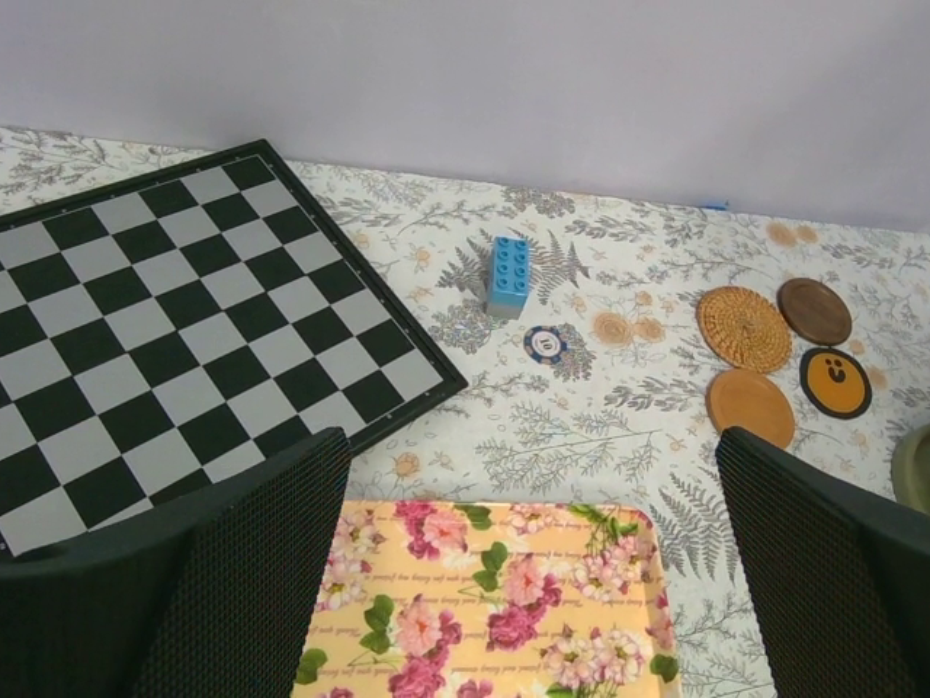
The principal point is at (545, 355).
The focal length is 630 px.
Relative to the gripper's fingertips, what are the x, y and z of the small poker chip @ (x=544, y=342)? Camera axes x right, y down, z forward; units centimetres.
(0.1, -3.1, 42.4)
